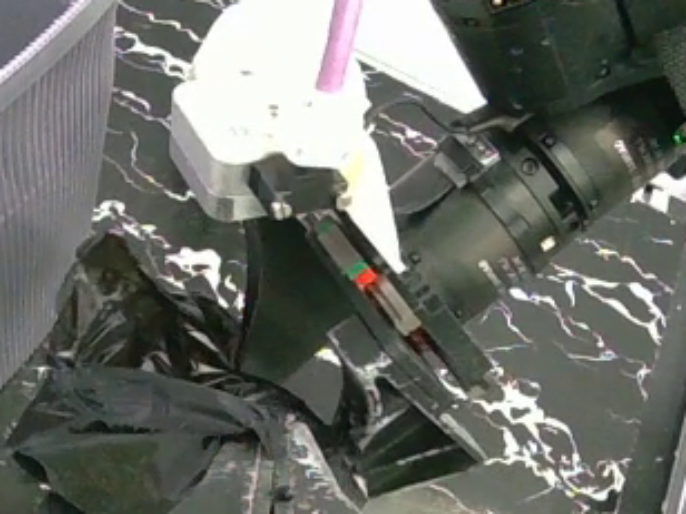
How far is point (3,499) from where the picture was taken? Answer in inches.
20.2
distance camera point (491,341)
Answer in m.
0.668
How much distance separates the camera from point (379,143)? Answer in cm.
74.0
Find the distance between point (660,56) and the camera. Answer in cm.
26.9
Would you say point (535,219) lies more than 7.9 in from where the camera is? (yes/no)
yes
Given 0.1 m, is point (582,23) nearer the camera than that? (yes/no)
no
